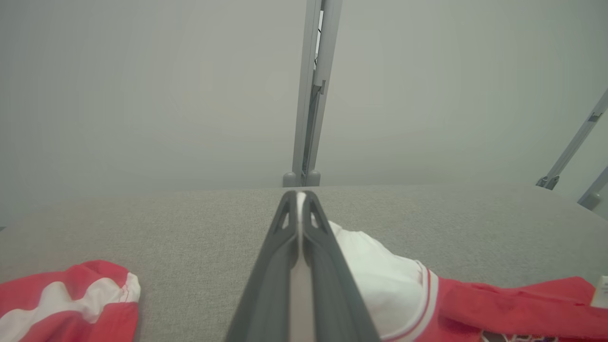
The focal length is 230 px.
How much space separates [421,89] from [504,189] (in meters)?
0.32

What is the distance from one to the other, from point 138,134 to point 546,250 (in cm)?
81.2

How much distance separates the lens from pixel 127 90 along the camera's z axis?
50.4cm

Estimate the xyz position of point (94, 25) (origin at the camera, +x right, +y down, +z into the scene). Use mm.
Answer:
(-406, -298, 432)

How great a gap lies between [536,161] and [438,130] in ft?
1.58

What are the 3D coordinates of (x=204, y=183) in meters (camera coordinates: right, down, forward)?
(-0.281, 0.011, 0.660)

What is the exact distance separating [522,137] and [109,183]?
1275 mm

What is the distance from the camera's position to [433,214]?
0.37m

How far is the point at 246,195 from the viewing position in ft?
1.27

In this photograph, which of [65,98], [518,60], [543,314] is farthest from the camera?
[518,60]

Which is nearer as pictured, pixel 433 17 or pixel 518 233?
pixel 518 233

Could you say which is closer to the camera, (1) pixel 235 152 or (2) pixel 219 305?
(2) pixel 219 305

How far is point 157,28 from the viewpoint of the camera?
1.492 feet

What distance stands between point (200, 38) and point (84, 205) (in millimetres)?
377

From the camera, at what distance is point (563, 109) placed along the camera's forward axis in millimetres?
730

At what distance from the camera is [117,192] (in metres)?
0.63

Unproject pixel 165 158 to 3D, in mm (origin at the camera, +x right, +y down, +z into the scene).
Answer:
(-360, -53, 603)

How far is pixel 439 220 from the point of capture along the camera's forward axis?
1.177 ft

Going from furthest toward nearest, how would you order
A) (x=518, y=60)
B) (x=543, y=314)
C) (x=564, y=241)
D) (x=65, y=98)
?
(x=518, y=60) > (x=65, y=98) > (x=564, y=241) > (x=543, y=314)

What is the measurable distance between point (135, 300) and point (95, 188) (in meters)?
0.59

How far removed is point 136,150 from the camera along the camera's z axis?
0.58m

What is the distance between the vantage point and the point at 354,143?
2.247 ft

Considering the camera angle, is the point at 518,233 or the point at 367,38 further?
the point at 367,38
